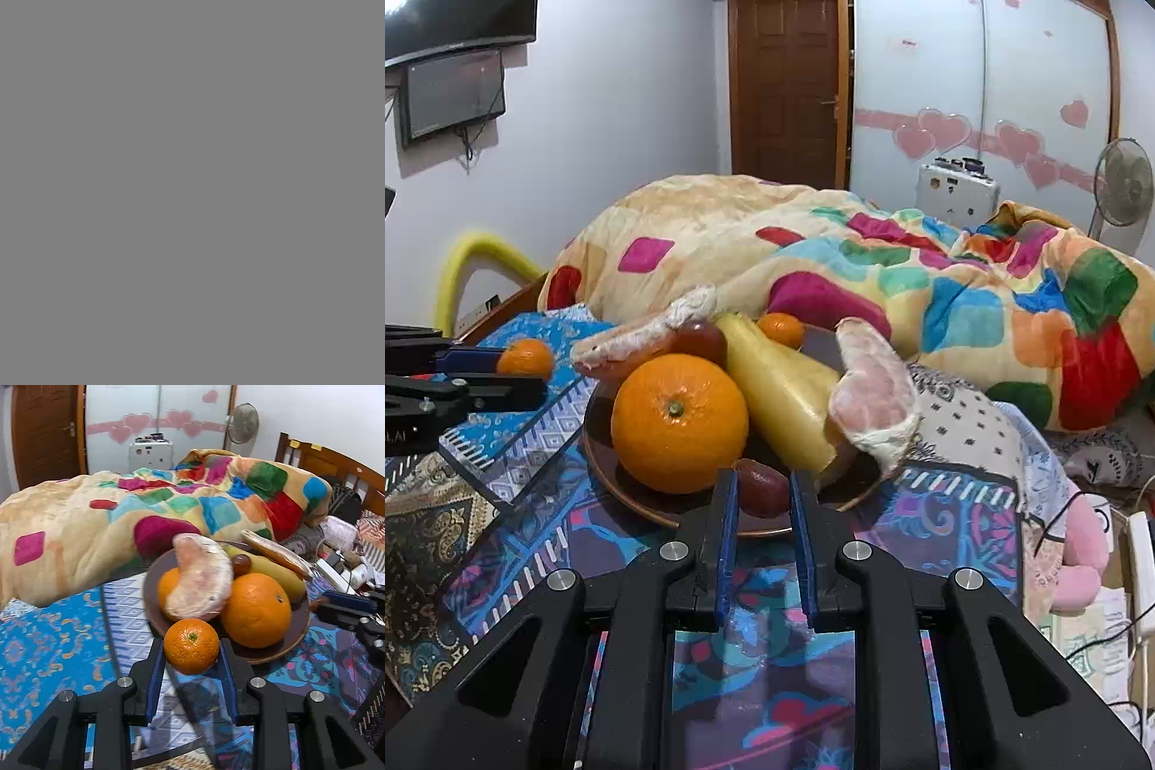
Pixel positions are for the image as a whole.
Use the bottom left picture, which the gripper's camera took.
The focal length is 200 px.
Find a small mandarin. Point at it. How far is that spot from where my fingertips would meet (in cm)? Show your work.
Where the fingertips would meet: pixel (192, 646), depth ~ 13.1 cm
Small mandarin: pixel (190, 646), depth ~ 10.1 cm
Ahead = object depth - fingertip depth = 10.1 - 13.1 = -3.0 cm
Right of the fingertips ~ -0.1 cm
Down from the fingertips ~ -0.8 cm
Total distance = sqrt(ahead**2 + right**2 + down**2) = sqrt((-3.0)**2 + (-0.1)**2 + (-0.8)**2) = 3.1 cm
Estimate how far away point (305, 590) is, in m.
0.197
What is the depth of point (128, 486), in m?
0.717
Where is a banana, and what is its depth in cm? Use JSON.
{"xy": [276, 571], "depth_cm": 18.9}
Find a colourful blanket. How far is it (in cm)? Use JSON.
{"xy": [126, 520], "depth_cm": 37.6}
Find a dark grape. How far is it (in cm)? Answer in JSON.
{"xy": [241, 563], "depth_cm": 16.8}
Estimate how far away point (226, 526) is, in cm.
50.2
